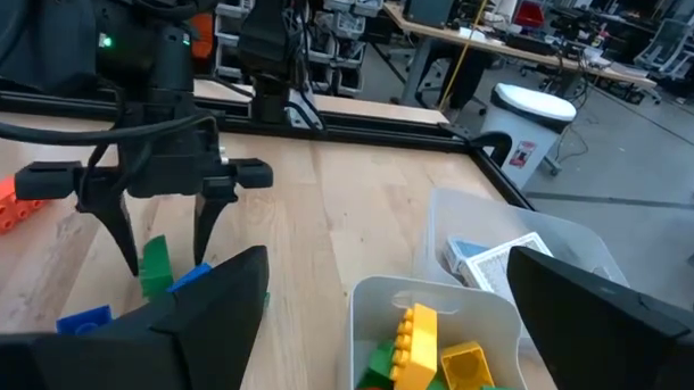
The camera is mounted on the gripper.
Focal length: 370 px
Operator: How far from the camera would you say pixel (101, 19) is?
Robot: It's roughly 21.0 centimetres from the lens.
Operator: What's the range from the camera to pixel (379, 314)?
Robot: About 29.7 centimetres.
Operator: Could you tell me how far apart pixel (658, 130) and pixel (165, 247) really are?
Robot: That's roughly 541.6 centimetres.
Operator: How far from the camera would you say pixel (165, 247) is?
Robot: Roughly 31.7 centimetres.
